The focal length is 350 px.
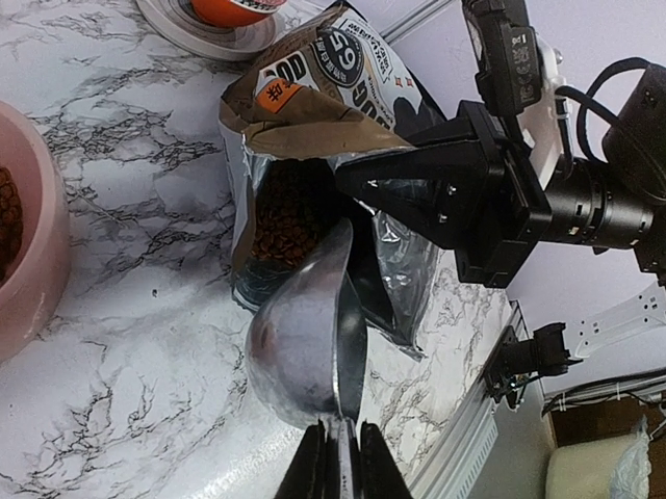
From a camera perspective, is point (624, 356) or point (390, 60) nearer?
point (390, 60)

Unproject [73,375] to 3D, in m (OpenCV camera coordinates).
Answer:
(-0.159, 0.071, 0.160)

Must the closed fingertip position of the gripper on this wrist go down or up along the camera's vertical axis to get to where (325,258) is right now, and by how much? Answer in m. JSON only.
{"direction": "up", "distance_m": 0.052}

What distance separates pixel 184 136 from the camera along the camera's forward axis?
0.271 m

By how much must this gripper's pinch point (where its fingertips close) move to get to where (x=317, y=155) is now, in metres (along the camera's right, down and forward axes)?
(-0.011, -0.100, 0.066)

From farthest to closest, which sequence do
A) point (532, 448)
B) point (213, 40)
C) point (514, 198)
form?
point (532, 448), point (213, 40), point (514, 198)

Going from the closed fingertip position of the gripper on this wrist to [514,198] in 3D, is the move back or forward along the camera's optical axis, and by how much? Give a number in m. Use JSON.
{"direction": "forward", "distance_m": 0.060}

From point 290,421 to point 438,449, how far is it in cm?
35.8

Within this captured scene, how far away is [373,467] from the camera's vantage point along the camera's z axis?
0.068 metres

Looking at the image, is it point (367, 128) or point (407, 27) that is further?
point (407, 27)

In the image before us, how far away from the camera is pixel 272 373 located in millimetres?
100

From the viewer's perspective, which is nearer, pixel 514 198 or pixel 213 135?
pixel 514 198

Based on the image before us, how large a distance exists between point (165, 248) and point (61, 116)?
0.136 m

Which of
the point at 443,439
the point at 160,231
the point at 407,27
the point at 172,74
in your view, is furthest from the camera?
the point at 407,27

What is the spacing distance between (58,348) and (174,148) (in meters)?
0.180

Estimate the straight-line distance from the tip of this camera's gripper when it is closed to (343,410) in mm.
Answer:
9

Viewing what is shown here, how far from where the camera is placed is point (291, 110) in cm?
18.3

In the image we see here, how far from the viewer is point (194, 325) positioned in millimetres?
231

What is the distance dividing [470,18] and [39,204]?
224 millimetres

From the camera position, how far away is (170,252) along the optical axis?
9.25 inches

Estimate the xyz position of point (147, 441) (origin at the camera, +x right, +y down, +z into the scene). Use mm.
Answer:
(-121, 117, 178)

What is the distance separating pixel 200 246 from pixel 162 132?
105mm

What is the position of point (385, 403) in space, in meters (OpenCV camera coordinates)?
(0.047, 0.152, 0.339)

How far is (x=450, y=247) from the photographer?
0.657ft

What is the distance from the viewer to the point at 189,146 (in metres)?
0.273

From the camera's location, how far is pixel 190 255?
0.808ft

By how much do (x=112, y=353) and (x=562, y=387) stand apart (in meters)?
0.930
